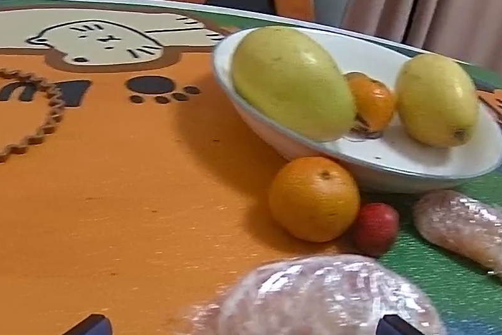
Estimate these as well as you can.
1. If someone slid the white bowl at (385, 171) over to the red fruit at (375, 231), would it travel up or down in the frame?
down
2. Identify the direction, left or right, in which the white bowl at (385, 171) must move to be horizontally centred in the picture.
left
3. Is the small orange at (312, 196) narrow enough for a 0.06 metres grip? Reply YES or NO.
YES
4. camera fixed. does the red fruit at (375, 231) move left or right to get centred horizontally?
left
